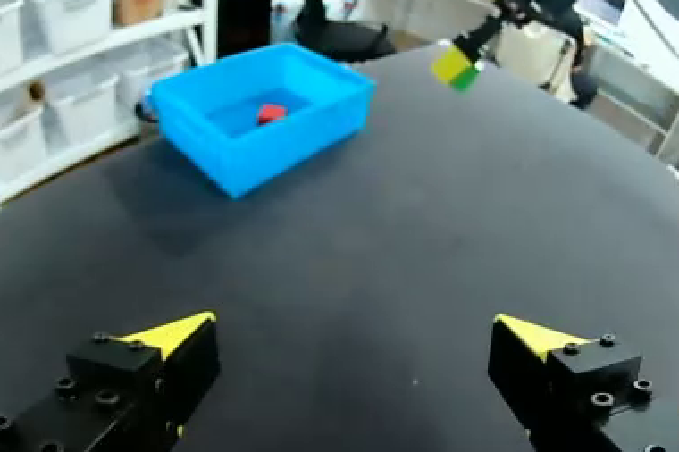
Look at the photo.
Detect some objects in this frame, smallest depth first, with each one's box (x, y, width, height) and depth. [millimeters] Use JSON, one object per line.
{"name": "blue plastic bin", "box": [145, 43, 230, 155], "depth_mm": 472}
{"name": "white storage bin", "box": [46, 59, 76, 86], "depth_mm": 1128}
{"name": "white storage bin", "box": [109, 38, 80, 71], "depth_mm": 1324}

